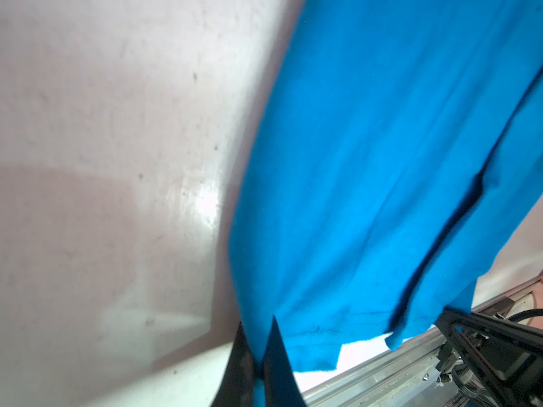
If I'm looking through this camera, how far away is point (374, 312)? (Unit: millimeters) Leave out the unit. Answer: 144
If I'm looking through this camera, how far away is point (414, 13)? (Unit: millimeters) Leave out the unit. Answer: 63
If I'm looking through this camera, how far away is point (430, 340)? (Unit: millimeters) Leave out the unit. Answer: 268
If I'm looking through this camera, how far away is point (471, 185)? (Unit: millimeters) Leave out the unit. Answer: 132
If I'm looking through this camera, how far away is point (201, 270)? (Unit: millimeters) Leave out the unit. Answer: 74
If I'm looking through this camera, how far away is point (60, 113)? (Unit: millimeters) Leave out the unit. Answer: 41
